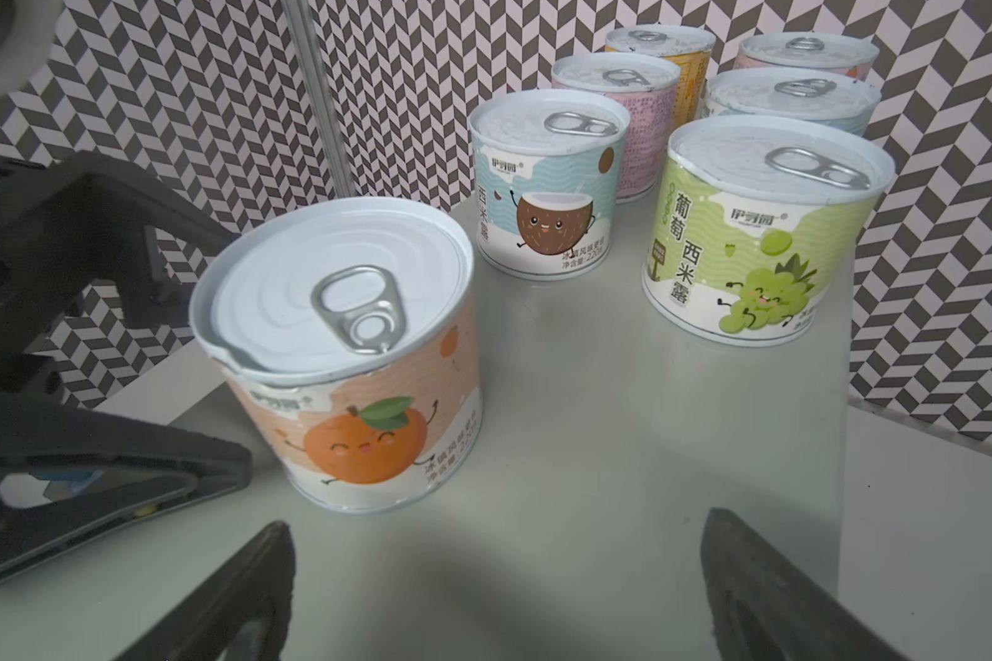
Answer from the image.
The green grape can @ (771,187) lies roughly 14.0 centimeters from the fingertips.
The horizontal offset in the image from the tool tip to the silver pull-tab lid @ (381,316) is 2.1 centimeters to the left.
The distance from the fingertips to the light blue coconut can @ (547,137) is 15.4 centimeters.
In this image, the depth of the silver pull-tab lid @ (381,316) is roughly 10.7 centimeters.
